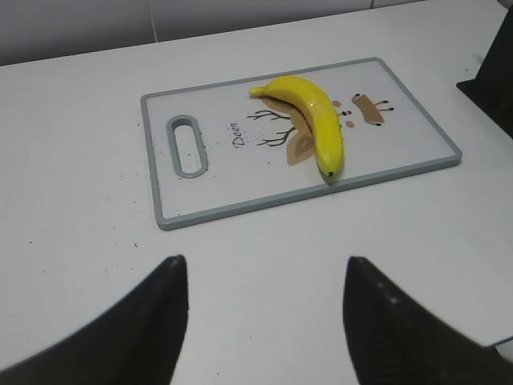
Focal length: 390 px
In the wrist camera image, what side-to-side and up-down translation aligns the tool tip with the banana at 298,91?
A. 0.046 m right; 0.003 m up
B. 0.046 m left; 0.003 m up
A. 0.046 m right; 0.003 m up
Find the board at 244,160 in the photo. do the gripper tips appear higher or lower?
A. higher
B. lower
B. lower
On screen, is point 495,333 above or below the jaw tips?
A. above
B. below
B. below
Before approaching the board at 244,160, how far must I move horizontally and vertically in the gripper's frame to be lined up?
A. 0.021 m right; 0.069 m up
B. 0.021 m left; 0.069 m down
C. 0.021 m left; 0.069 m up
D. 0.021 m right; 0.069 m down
B. 0.021 m left; 0.069 m down
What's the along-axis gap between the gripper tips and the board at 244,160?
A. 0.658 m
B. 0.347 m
B. 0.347 m
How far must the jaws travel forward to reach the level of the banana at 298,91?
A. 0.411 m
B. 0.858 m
A. 0.411 m
